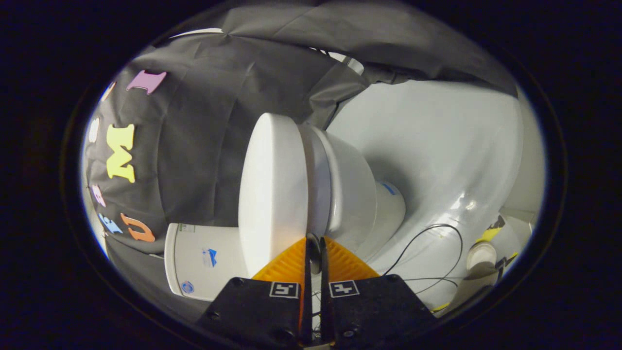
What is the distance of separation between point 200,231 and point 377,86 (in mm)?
1028

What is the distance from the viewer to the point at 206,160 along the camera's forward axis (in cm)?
78.1

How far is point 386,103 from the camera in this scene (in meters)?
0.53

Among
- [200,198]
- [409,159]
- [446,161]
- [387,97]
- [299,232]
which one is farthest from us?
[200,198]

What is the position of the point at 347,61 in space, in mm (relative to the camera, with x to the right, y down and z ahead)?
(222, -922, 776)

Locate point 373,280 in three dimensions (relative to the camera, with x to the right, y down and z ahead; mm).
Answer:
(33, 67, 65)

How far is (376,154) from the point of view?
542 mm

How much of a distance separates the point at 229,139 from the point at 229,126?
89mm

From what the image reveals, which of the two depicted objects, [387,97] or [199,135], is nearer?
[387,97]

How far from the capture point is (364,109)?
633 millimetres

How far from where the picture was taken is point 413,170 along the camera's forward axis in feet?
1.34

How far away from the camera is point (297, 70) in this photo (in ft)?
2.16

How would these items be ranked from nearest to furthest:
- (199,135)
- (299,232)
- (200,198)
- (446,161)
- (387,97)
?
(299,232), (446,161), (387,97), (199,135), (200,198)

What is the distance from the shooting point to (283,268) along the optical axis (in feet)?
0.29

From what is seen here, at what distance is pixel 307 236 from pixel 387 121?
0.57 metres

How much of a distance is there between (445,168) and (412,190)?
13.2 cm

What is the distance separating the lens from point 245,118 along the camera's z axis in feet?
2.59

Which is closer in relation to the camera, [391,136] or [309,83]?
[391,136]

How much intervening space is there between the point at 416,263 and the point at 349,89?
0.94 meters

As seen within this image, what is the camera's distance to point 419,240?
33.4 centimetres

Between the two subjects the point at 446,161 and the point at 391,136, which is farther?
the point at 391,136

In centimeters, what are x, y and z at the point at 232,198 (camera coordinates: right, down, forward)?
(-60.6, 17.8, 101.5)

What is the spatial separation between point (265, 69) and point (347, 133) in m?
0.61
